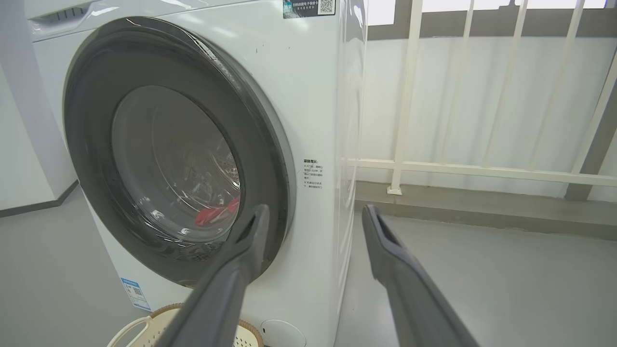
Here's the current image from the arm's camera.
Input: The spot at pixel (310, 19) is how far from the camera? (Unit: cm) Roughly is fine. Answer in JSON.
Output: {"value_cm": 29}
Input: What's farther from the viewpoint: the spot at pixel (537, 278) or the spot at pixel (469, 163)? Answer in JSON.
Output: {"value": "spot at pixel (469, 163)"}
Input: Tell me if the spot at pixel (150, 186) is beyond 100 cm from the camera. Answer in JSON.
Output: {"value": false}
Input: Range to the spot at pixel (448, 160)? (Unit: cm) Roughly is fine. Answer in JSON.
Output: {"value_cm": 110}
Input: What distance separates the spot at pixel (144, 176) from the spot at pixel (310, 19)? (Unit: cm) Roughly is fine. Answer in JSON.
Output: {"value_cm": 48}
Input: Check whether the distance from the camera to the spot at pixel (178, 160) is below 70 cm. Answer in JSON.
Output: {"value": true}
